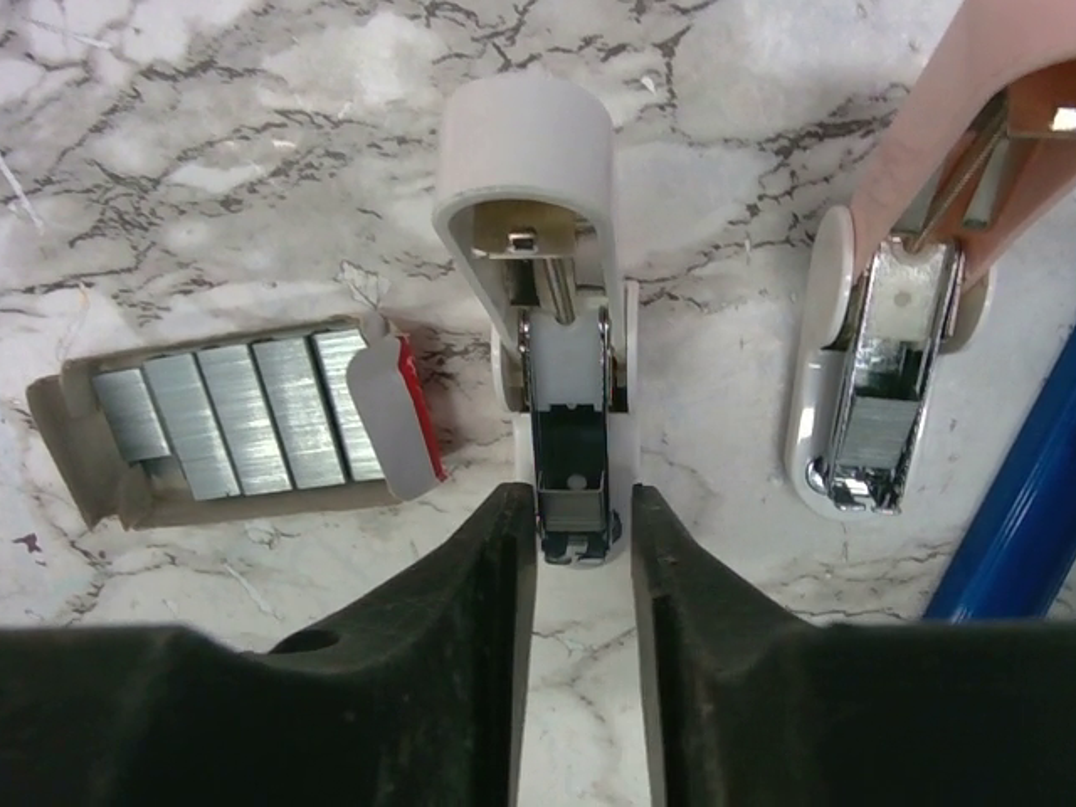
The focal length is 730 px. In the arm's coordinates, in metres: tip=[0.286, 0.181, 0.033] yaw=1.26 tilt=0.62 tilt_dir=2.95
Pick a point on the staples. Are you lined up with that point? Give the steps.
Staples: at (236, 419)
Spot straight below the gripper: (582, 500)
Offset right in the image ≈ -0.080 m
Offset up in the image ≈ 0.012 m
Image right, in the arm's axes = (cos(yaw), sin(yaw)) = (cos(1.26), sin(1.26)) = (0.306, 0.952)
Image up, in the arm's axes = (-sin(yaw), cos(yaw)) = (-0.952, 0.306)
Move = offset right × image right + offset up × image up = -0.080 × (0.306, 0.952) + 0.012 × (-0.952, 0.306) = (-0.036, -0.072) m
Target = tip + move = (0.286, 0.181) + (-0.036, -0.072) = (0.250, 0.109) m
Distance to move = √((-0.036)² + (-0.072)²) = 0.080 m
Lined up (within 0.02 m)? 0.080 ≥ 0.02, so no
